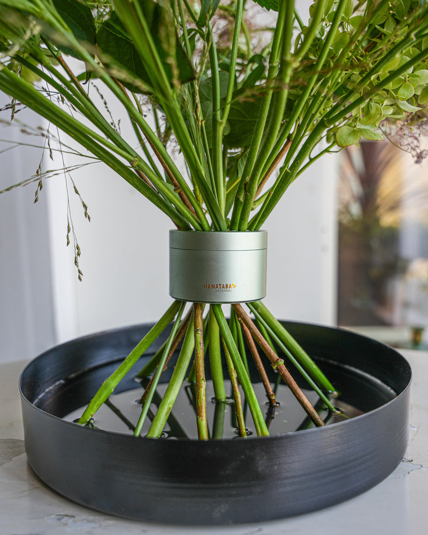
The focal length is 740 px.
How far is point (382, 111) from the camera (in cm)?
50.0
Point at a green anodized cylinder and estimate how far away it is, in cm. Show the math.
Pixel: (218, 266)
Opposite edges: (169, 266), (266, 265)
Apparent span = √((266 - 169)² + (266 - 265)²) = 97 px
True span ≈ 6.7 cm
Depth = focal length × true span / apparent span = 740 × 6.7 / 97 = 51.1 cm
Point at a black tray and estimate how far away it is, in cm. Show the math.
Pixel: (215, 461)
Opposite edges: (25, 442), (407, 434)
Apparent span = √((407 - 25)² + (442 - 434)²) = 382 px
True span ≈ 23.8 cm
Depth = focal length × true span / apparent span = 740 × 23.8 / 382 = 46.1 cm
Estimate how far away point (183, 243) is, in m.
0.515
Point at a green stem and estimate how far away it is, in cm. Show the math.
Pixel: (215, 125)
Opposite edges: (209, 24), (222, 212)
Apparent span = √((222 - 209)² + (212 - 24)²) = 188 px
True span ≈ 13.2 cm
Depth = focal length × true span / apparent span = 740 × 13.2 / 188 = 52.0 cm
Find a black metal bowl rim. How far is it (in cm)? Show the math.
Pixel: (214, 441)
Opposite edges: (21, 395), (398, 398)
Apparent span = √((398 - 21)² + (398 - 395)²) = 377 px
True span ≈ 22.9 cm
Depth = focal length × true span / apparent span = 740 × 22.9 / 377 = 44.9 cm
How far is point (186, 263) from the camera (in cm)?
51.5
